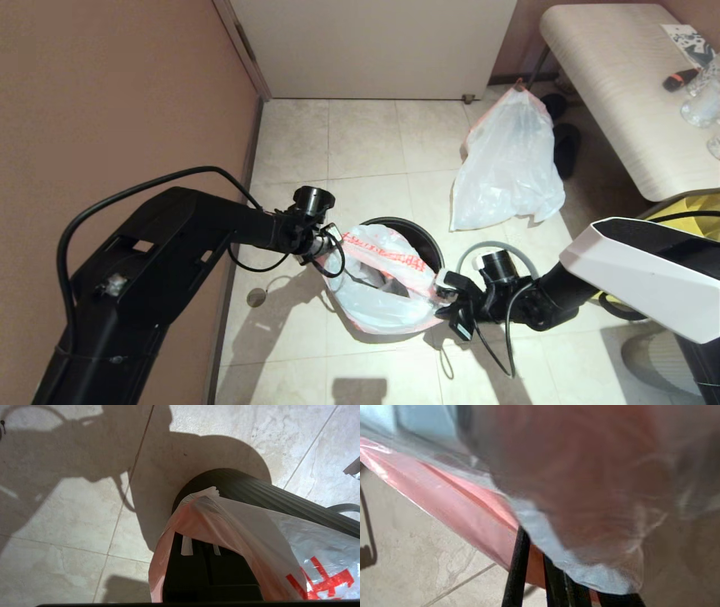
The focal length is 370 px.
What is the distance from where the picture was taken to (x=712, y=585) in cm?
30.9

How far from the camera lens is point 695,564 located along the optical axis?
0.311 metres

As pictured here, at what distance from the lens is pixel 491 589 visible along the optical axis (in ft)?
1.206

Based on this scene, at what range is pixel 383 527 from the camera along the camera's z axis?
1.291ft

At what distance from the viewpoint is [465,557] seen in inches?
14.60

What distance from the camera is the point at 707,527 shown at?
30.6 centimetres

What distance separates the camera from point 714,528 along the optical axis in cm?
30.4

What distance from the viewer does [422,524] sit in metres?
0.380
